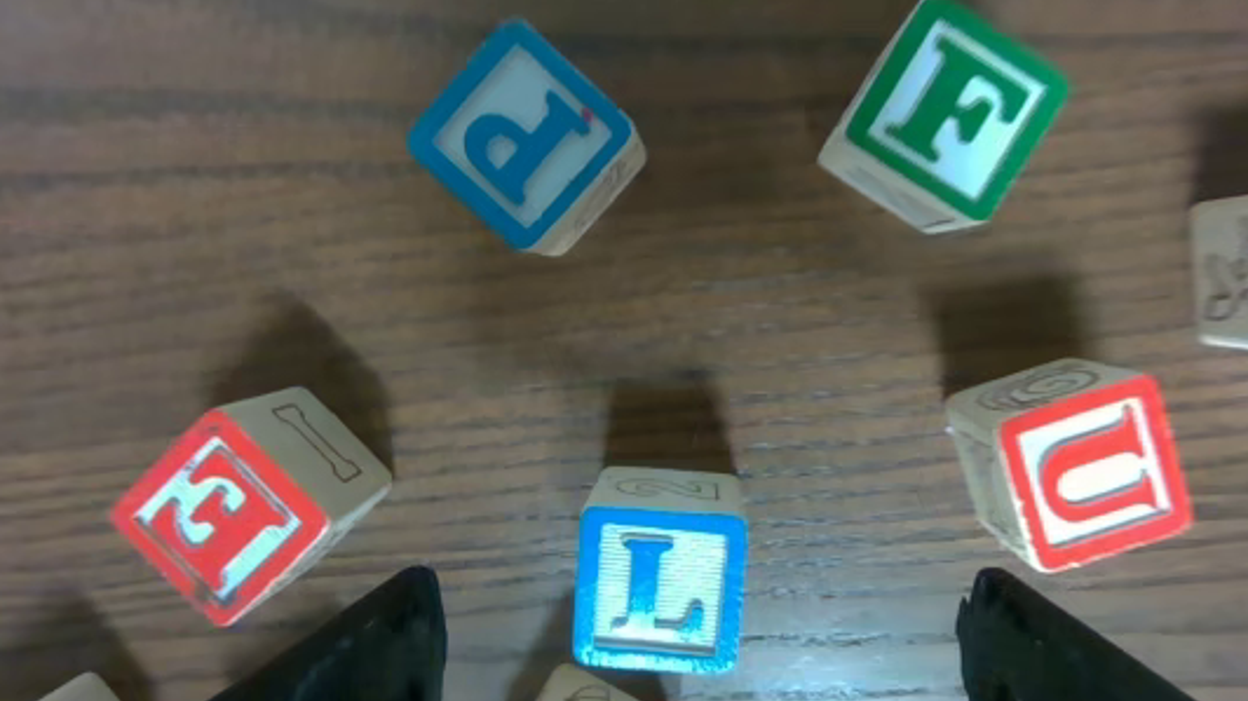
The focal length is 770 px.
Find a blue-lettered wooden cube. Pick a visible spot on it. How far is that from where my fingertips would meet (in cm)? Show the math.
Where the fingertips would meet: at (690, 612), depth ≈ 9.5 cm
Blue-lettered wooden cube: at (528, 144), depth ≈ 13.1 cm
Forward = object depth - fingertip depth = 13.1 - 9.5 = 3.6 cm
Right of the fingertips ≈ -2.8 cm
Down from the fingertips ≈ -6.8 cm
Total distance = √(forward² + right² + down²) = √(3.6² + (-2.8)² + (-6.8)²) = 8.2 cm
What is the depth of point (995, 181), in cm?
13.2
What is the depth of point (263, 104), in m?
0.161
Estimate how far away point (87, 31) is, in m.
0.160
